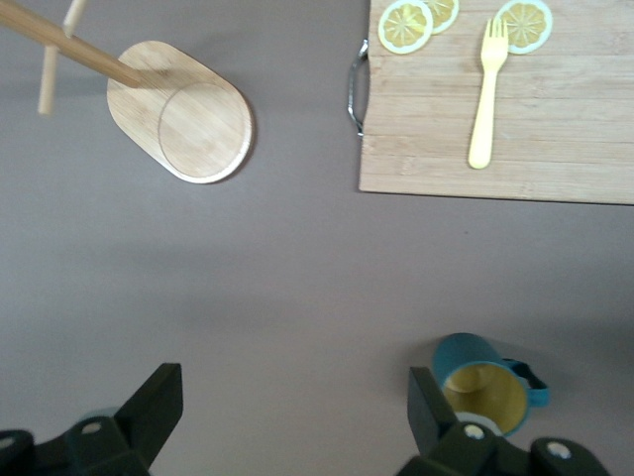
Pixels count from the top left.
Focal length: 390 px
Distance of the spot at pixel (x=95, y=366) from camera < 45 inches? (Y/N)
Y

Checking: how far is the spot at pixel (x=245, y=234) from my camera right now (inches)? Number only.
19.7

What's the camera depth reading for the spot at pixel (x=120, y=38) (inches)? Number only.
20.1

